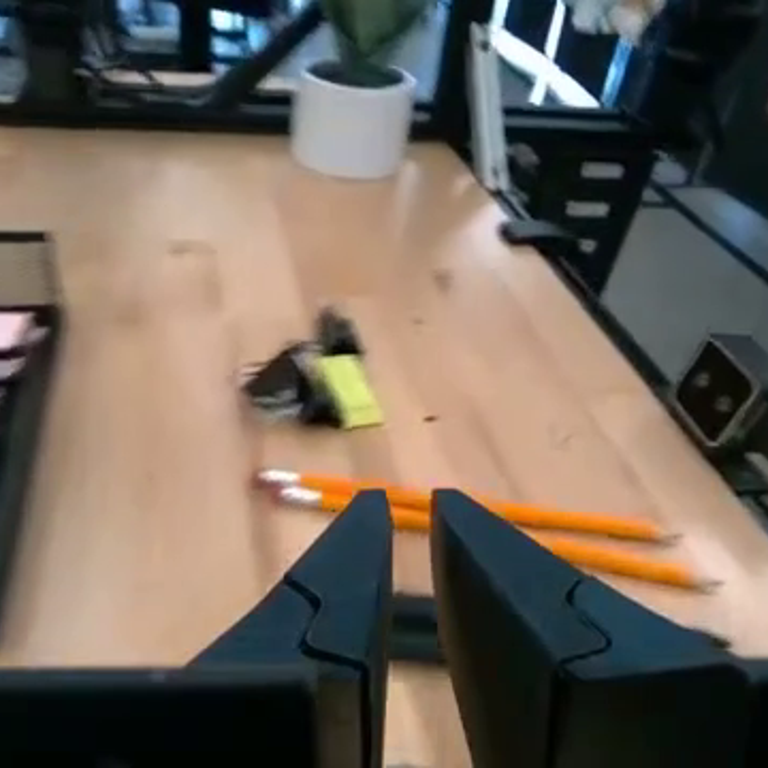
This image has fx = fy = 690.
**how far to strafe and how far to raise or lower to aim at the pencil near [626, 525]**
Right 11.4 centimetres, down 10.2 centimetres

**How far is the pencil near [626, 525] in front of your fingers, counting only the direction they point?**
16.7 centimetres

